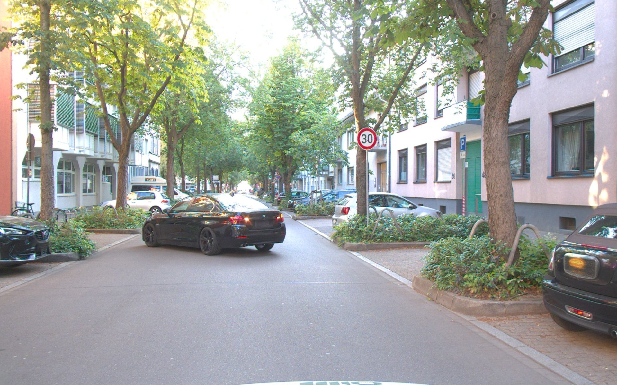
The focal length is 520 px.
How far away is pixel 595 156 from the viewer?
45.4ft

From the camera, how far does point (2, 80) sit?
22.9 meters

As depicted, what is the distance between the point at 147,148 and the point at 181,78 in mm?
40130

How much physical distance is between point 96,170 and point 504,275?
3608cm

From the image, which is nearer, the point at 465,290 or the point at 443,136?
the point at 465,290

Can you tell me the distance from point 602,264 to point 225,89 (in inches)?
1200

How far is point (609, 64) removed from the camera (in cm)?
1347

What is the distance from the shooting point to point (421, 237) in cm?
1449

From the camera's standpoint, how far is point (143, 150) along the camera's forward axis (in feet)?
178

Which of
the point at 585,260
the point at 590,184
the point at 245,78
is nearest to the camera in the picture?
the point at 585,260

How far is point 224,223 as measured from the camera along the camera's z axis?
471 inches

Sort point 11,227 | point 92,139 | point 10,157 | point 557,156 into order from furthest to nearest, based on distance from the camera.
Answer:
point 92,139
point 10,157
point 557,156
point 11,227

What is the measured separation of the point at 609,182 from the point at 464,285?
8540mm

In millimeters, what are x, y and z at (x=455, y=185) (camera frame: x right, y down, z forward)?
(6375, -167, 23304)

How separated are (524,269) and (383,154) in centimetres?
2934

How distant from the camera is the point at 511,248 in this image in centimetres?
714

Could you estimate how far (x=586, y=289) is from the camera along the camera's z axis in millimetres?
5163

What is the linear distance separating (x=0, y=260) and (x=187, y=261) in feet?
11.4

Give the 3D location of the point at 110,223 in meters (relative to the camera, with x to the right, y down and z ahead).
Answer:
(-7.46, 1.18, 19.08)

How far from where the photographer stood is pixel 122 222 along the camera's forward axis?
19.2 metres

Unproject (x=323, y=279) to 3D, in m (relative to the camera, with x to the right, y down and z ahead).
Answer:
(0.17, 1.50, 9.02)

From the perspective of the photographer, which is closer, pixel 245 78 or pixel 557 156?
pixel 557 156

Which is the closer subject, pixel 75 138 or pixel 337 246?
pixel 337 246
